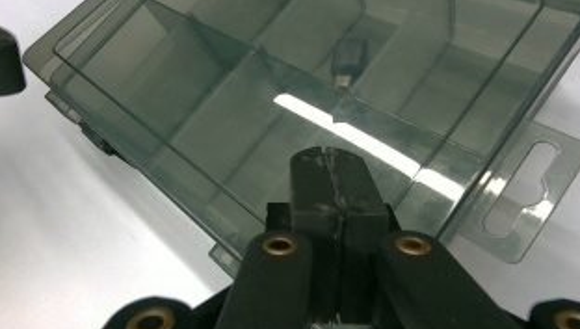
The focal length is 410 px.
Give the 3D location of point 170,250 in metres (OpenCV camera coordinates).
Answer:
(-0.055, 0.039, 0.185)

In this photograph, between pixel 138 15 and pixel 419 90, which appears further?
pixel 138 15

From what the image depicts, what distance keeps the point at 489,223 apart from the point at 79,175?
0.683ft

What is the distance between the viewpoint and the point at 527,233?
0.11 meters

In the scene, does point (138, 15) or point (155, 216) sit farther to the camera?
point (138, 15)

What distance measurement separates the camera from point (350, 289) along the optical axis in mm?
79

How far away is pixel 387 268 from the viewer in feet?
0.22

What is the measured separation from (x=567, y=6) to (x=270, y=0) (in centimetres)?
14.2

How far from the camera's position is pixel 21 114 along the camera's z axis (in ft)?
0.88

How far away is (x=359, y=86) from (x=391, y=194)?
4.9cm

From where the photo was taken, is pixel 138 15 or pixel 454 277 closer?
pixel 454 277

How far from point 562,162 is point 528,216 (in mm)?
19

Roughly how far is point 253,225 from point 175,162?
0.171 ft

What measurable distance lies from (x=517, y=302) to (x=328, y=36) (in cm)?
13.5

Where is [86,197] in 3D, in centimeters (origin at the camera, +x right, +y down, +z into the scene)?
(-10.9, 1.8, 21.7)

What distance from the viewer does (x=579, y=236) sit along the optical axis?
0.440 feet

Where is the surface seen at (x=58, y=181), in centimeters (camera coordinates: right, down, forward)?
(-13.2, 1.0, 23.0)

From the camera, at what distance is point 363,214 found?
0.248 ft

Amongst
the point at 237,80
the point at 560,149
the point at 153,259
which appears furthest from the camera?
the point at 153,259

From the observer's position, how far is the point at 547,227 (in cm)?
13.8

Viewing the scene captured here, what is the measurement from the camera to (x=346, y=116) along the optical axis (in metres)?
0.14

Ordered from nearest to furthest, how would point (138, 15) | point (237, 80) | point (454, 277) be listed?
point (454, 277) → point (237, 80) → point (138, 15)

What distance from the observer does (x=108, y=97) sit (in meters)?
0.19
